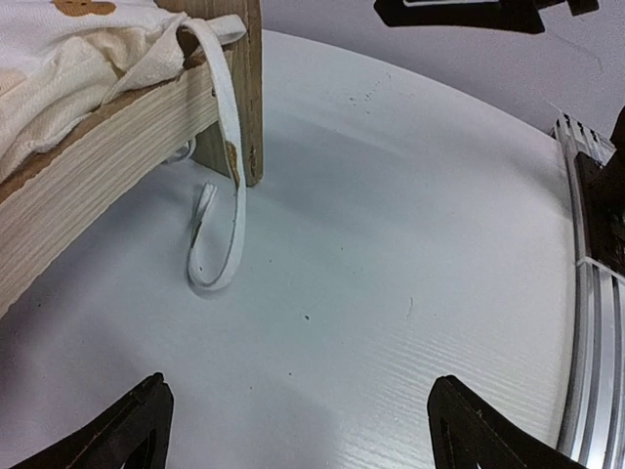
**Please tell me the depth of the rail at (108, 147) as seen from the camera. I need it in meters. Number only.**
0.139

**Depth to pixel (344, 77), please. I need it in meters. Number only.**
0.422

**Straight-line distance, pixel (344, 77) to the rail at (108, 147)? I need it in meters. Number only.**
0.362

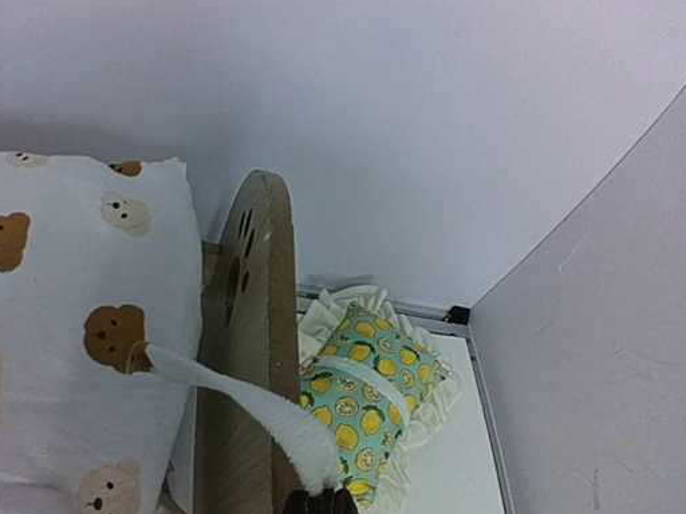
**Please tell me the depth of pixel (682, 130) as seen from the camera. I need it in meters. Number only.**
0.386

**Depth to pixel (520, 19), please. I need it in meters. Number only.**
0.330

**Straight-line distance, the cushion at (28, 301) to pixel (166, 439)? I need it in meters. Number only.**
0.094

